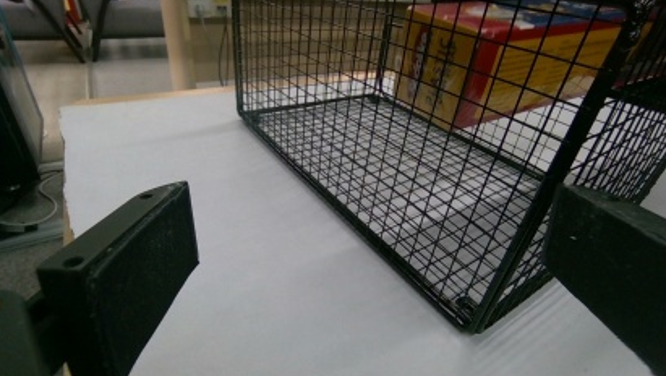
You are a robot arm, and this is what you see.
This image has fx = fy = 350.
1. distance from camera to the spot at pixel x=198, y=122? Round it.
16 in or so.
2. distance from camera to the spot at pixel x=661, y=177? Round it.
15 in or so.
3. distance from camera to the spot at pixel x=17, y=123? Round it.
47 in or so.
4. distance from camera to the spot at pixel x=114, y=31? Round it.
86 in or so.
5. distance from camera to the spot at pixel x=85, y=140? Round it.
14 in or so.
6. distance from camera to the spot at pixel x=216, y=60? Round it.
62 in or so.
